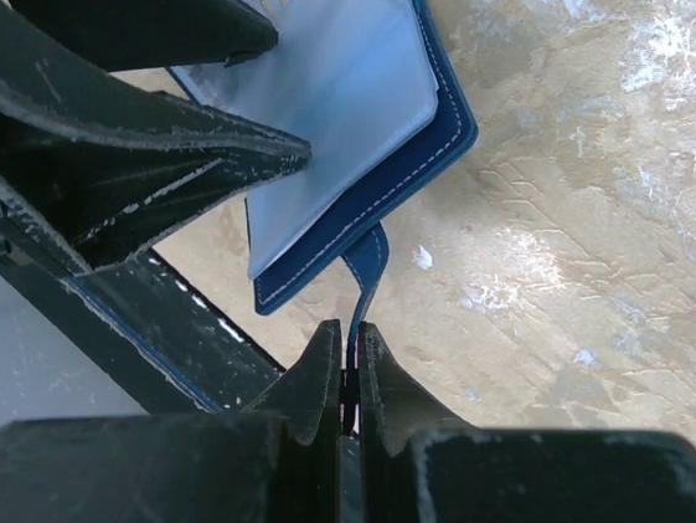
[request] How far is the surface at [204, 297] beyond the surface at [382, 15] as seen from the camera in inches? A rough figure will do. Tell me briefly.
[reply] About 5 in further away.
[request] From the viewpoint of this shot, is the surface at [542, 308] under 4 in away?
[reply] no
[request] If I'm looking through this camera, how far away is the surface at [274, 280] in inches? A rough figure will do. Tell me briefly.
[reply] Looks like 7 in.
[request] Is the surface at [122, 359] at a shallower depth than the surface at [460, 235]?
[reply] no
